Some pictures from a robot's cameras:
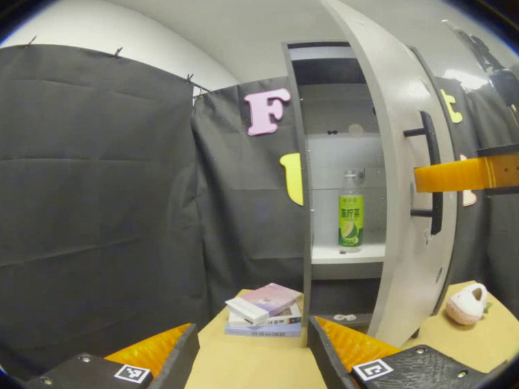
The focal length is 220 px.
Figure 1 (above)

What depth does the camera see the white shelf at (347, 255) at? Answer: About 49.0 centimeters from the camera.
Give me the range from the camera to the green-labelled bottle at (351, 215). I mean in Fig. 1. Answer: 49.6 centimeters, roughly.
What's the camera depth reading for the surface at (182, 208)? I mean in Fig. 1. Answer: I'd estimate 112.4 centimeters.
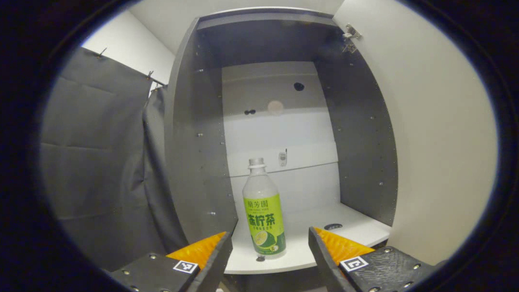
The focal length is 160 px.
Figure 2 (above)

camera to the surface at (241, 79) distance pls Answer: About 50.8 centimeters from the camera.
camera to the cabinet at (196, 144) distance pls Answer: Maybe 26.7 centimeters.
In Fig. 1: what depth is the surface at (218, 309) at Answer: It's about 116.5 centimeters away.
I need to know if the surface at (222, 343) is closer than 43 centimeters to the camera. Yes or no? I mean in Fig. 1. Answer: No
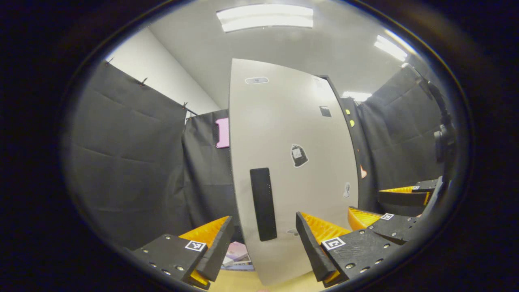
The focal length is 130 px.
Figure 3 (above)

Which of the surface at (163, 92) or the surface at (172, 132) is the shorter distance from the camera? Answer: The closer one is the surface at (172, 132).
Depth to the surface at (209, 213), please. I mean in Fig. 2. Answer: Estimated at 25.2 centimeters.
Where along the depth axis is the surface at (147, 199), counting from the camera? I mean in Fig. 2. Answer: The camera is 72.9 centimeters from the surface at (147, 199).
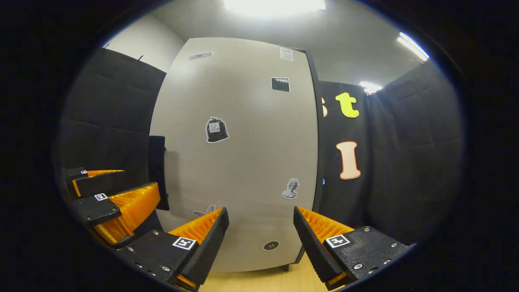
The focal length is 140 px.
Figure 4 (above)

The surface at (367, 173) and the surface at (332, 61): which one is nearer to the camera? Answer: That would be the surface at (367, 173).
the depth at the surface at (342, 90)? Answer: That's 98.7 centimeters.
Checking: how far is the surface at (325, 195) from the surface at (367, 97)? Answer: About 107.4 centimeters.
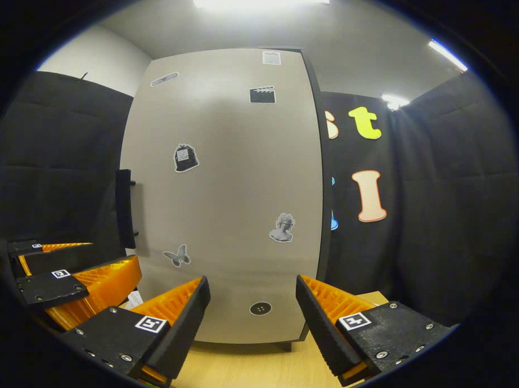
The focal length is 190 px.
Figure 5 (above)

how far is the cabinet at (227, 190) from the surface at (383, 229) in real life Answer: About 89.8 centimeters, straight-line.
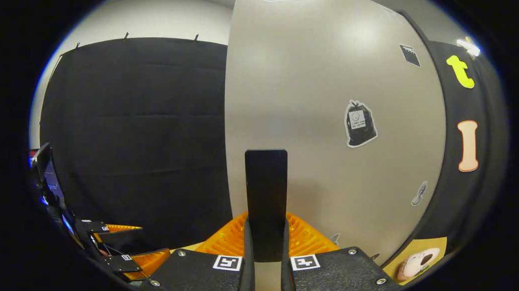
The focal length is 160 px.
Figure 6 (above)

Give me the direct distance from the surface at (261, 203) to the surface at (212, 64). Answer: My estimate is 79.1 centimeters.
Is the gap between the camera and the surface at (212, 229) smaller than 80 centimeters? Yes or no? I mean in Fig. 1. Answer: No
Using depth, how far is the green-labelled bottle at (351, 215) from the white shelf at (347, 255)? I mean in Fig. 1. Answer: The distance is about 11.1 centimeters.
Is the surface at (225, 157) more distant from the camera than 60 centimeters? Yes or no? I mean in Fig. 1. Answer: Yes
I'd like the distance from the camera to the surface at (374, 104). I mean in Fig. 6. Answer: Roughly 14.4 centimeters from the viewpoint.
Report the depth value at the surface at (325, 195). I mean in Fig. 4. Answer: The depth is 74.6 centimeters.
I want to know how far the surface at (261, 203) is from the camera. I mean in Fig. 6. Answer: Maybe 12.8 centimeters.
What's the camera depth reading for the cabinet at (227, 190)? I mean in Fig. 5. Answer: It's about 20.5 centimeters away.
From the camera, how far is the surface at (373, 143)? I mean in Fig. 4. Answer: Close to 75.6 centimeters.
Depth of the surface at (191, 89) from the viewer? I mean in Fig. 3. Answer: 206.3 centimeters or so.
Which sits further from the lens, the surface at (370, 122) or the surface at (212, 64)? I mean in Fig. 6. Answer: The surface at (212, 64) sits farther back.
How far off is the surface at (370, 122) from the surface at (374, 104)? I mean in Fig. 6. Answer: Approximately 2.8 centimeters.
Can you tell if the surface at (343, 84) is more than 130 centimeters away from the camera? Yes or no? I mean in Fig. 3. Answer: Yes
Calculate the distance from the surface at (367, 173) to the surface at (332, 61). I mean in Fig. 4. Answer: Somewhere around 143.7 centimeters.
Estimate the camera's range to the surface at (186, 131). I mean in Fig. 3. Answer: It's about 118.1 centimeters away.
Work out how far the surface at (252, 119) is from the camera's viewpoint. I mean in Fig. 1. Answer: The surface at (252, 119) sits about 126.0 centimeters away.
